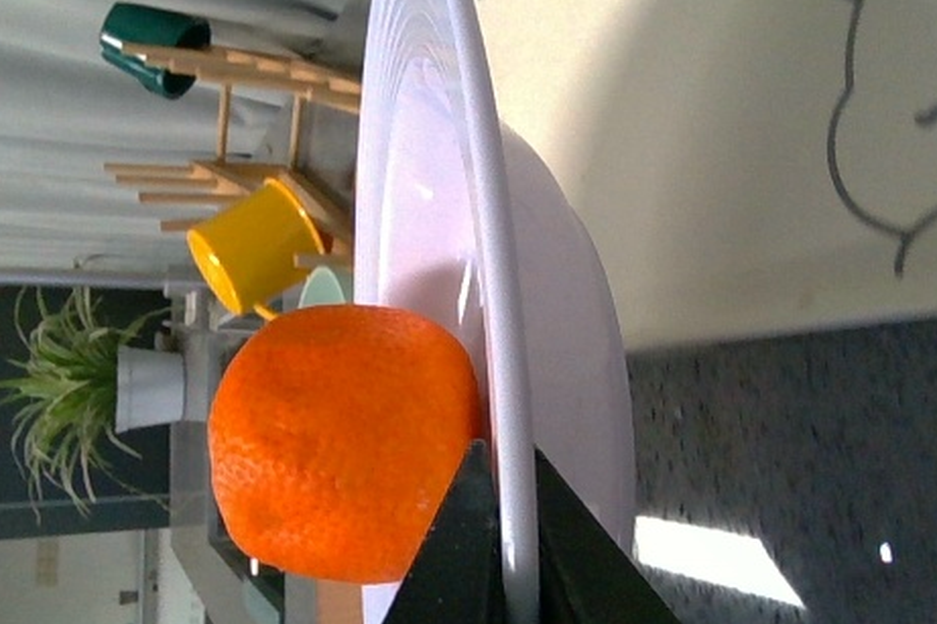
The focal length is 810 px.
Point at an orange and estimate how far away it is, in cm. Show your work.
Location: (346, 405)
Edges: (271, 563), (398, 309)
Size in pixels = sqrt((398 - 271)^2 + (563 - 309)^2) = 284 px
Physical size ≈ 5.6 cm
Distance from the camera = focal length * physical size / size in pixels = 810 * 5.6 / 284 = 16.0 cm
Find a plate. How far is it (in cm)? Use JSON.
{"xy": [541, 303], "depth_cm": 12.4}
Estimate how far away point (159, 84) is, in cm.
66.6
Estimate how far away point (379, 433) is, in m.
0.149
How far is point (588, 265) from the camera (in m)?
0.136
